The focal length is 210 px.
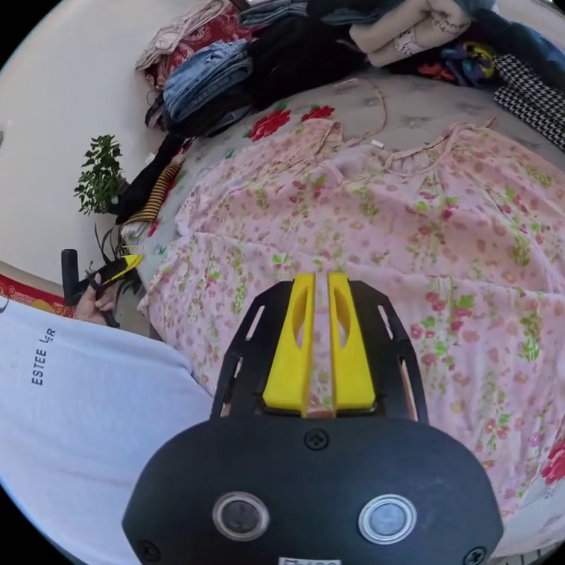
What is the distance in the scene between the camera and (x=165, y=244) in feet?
1.896

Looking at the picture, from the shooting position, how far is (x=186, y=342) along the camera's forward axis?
365mm

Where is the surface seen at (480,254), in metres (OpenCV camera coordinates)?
(0.205, -0.029, 0.150)

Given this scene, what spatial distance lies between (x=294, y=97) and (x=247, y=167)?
12.45 inches

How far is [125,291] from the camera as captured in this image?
4.371 feet

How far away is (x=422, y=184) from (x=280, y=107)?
1.760 ft

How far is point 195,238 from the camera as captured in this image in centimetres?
46.4

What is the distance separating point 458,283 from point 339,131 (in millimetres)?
352

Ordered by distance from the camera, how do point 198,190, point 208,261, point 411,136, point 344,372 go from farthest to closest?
point 198,190 > point 208,261 > point 411,136 > point 344,372

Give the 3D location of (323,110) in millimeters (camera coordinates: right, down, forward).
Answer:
(85, -409, 380)

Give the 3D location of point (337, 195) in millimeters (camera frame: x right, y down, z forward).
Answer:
(77, -125, 271)

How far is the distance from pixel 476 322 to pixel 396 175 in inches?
8.40

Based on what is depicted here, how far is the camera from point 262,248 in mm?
313

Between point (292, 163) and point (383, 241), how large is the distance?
0.240 metres

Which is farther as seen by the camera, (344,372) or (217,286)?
(217,286)

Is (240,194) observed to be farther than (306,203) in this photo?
Yes

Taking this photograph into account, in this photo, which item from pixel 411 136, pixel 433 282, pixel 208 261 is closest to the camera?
pixel 433 282

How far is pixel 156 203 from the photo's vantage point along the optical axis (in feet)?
2.341

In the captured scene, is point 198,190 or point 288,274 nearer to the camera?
point 288,274

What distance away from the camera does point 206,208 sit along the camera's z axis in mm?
487

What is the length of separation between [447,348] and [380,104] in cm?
45.7

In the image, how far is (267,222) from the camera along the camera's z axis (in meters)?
0.338

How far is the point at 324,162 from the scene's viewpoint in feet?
0.990
